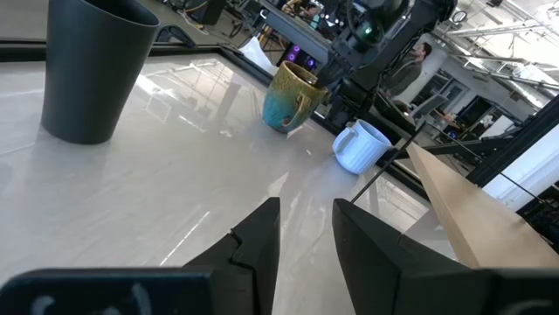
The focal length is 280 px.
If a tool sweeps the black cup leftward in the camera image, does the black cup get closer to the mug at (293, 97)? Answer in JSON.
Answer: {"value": "no"}
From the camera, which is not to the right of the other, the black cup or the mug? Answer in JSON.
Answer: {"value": "the black cup"}
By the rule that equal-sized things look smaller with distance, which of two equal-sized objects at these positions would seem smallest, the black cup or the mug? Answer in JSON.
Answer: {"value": "the mug"}
